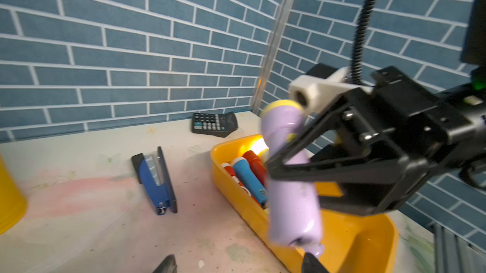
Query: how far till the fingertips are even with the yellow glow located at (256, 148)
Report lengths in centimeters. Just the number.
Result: 38
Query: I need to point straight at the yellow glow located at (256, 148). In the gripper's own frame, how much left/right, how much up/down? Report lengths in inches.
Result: right: 2, then down: 5
